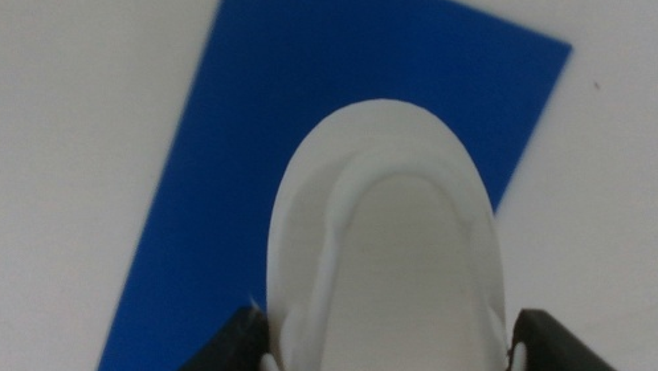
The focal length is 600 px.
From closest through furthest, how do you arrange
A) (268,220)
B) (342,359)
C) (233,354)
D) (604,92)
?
(233,354), (342,359), (604,92), (268,220)

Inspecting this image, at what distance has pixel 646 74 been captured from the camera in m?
0.16

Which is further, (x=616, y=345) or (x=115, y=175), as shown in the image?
(x=115, y=175)

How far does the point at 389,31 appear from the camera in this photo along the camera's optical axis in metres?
0.17

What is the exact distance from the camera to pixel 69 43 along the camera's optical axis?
194 mm

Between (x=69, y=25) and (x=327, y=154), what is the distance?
94 millimetres

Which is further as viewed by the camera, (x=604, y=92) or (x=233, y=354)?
(x=604, y=92)

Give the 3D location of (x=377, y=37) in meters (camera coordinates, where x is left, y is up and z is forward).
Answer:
(-0.014, 0.043, 0.174)

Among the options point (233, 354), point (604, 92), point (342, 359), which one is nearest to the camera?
point (233, 354)

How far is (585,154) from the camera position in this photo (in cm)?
16.6

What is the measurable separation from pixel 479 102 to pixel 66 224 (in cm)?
13.7

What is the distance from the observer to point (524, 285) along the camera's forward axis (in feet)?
0.56

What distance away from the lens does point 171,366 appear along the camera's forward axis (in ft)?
0.64

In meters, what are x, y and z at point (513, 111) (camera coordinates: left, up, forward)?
(-0.052, 0.021, 0.168)

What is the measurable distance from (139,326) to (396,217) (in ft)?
0.35

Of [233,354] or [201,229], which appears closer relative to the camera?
[233,354]

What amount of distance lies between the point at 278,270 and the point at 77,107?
0.329 feet

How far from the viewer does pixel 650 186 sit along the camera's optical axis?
0.16 metres

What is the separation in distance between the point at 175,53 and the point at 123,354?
9.9 cm

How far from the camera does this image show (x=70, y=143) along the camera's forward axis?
197 mm

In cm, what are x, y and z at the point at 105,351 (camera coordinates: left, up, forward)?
(7.4, -5.5, 20.0)

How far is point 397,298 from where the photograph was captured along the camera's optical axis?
0.13 meters

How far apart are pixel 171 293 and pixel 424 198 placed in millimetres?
99
